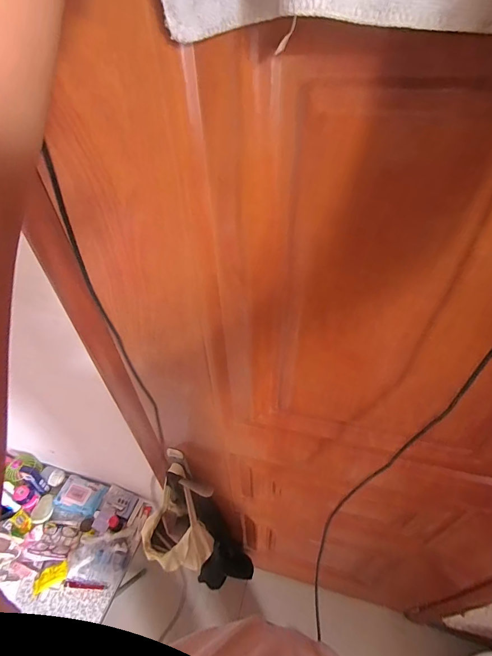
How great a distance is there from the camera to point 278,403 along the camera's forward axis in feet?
1.793

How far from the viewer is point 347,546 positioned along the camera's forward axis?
919 millimetres

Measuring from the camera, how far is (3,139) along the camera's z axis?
5.42 inches

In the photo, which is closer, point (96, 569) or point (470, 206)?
point (470, 206)

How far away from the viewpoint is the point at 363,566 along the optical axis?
0.979 meters

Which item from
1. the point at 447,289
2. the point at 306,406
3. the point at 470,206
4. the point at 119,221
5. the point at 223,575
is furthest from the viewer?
the point at 223,575

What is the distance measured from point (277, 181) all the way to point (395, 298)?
0.172 m

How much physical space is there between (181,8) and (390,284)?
285mm

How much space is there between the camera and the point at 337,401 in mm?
501

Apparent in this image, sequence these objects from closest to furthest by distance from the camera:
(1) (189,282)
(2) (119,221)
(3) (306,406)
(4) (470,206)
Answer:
(4) (470,206) < (2) (119,221) < (1) (189,282) < (3) (306,406)

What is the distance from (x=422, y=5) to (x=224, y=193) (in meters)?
0.191

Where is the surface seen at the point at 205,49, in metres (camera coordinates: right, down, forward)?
(-0.031, -0.212, 0.250)

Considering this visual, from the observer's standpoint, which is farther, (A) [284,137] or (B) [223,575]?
(B) [223,575]

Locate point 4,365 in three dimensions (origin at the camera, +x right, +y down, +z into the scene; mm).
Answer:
(-133, 21, 181)

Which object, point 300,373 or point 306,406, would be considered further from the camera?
point 306,406

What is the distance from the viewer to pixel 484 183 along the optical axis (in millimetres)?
260

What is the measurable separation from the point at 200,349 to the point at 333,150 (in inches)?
12.35

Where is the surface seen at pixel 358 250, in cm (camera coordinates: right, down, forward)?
(11.1, -7.6, 32.3)

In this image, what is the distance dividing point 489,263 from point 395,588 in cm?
122.7

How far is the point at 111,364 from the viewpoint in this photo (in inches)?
24.10

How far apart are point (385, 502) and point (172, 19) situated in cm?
83.5

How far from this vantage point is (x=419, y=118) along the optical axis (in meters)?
0.249

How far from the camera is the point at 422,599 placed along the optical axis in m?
1.090
